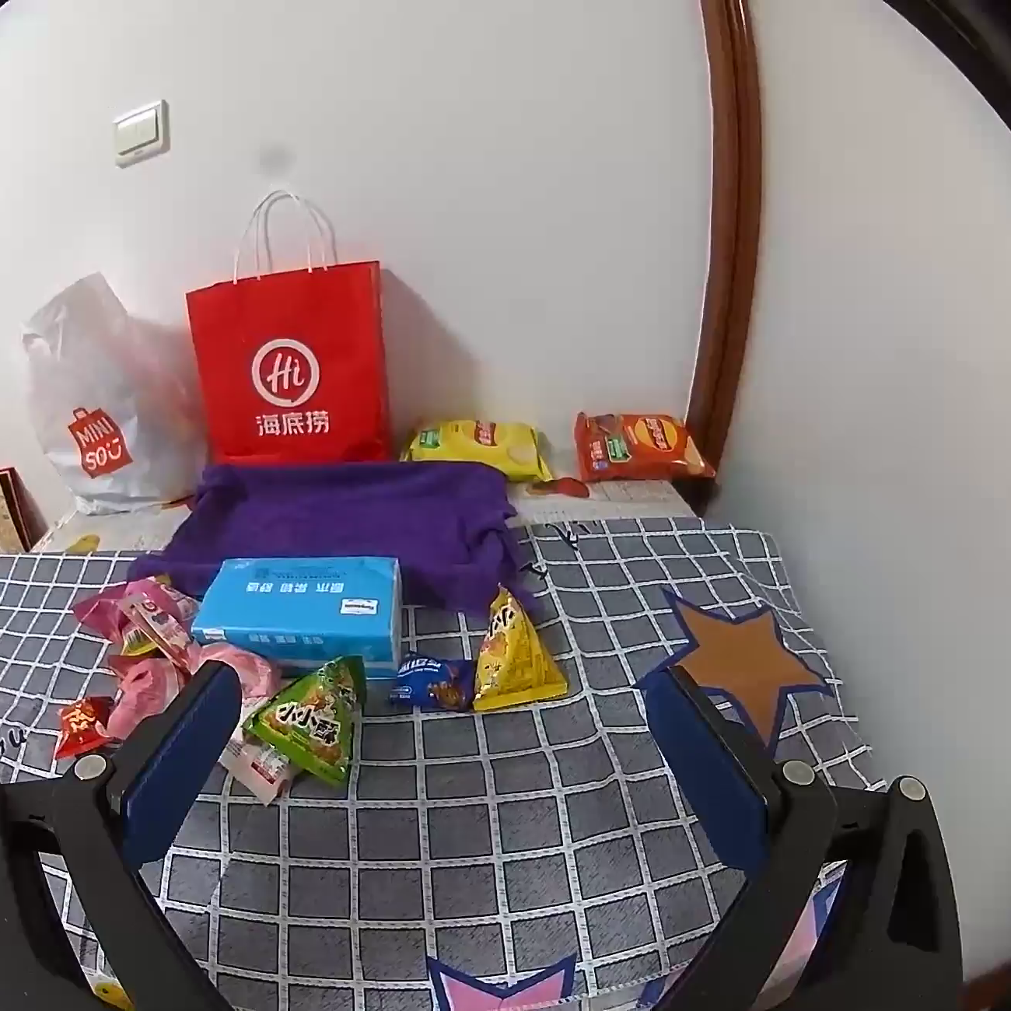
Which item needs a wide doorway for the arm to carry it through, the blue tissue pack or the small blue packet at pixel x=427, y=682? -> The blue tissue pack
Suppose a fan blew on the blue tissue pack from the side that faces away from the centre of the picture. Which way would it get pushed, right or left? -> Right
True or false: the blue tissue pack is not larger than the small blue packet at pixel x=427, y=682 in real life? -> False
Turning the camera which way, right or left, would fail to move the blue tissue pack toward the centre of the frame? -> Right
